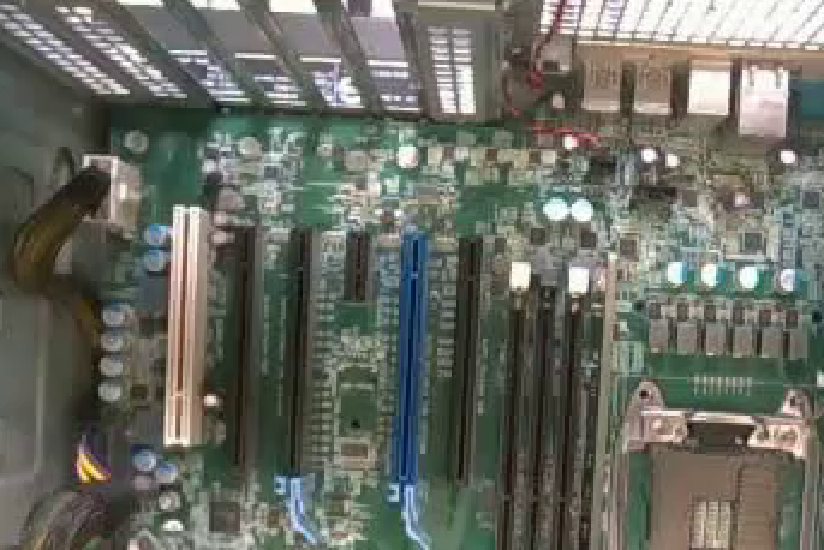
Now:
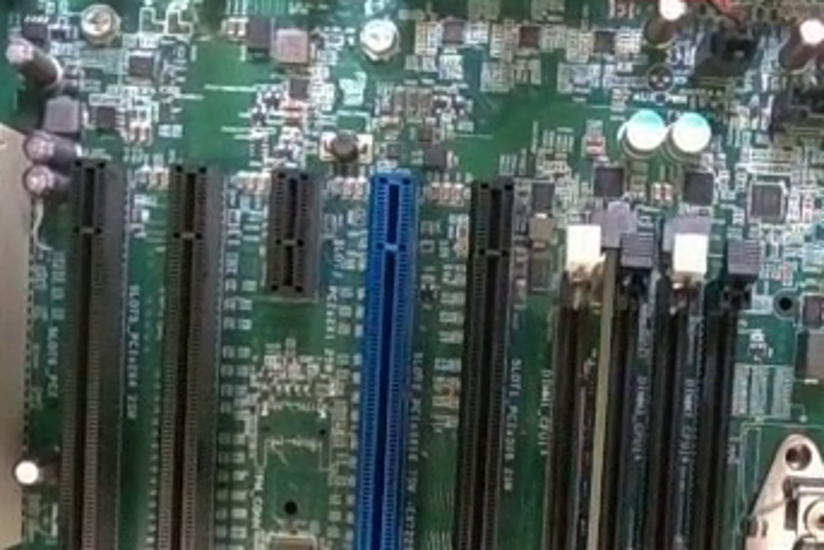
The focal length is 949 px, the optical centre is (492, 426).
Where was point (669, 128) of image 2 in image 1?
[569, 208]
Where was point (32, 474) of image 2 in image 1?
[212, 401]
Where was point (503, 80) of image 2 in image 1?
[477, 179]
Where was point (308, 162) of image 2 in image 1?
[367, 225]
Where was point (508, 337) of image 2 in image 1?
[480, 326]
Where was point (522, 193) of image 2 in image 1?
[488, 244]
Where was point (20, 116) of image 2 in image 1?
[203, 199]
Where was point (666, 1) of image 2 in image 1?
[567, 139]
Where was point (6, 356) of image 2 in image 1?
[197, 336]
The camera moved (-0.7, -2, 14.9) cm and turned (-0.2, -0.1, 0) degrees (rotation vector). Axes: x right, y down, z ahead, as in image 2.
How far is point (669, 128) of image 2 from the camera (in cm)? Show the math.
Same point in image 1: (569, 208)
Lens distortion: small
Corrected for the turn = (569, 208) rotated by (0.2, 0.1, 0) degrees = (571, 204)
Shift in x = 571 - 669 = -98 px
Pixels from centre = 571 - 492 = 79 px
Depth = (focal length · move right - pixels from centre · move ahead) / shift = (949 · (-0.7) - 79 · 14.9) / (-98) = (-664.3 - 1177.1) / (-98) = -1841.4 / (-98) = 18.8 cm
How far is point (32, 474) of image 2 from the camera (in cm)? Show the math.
Same point in image 1: (212, 401)
Lens distortion: small
Corrected for the turn = (212, 401) rotated by (0.2, 0.1, 0) degrees = (214, 398)
Shift in x = 214 - 32 = 182 px
Pixels from centre = 214 - 492 = -278 px
Depth = (focal length · move right - pixels from centre · move ahead) / shift = (949 · (-0.7) - (-278) · 14.9) / 182 = (-664.3 - (-4142.2)) / 182 = 3477.9 / 182 = 19.1 cm
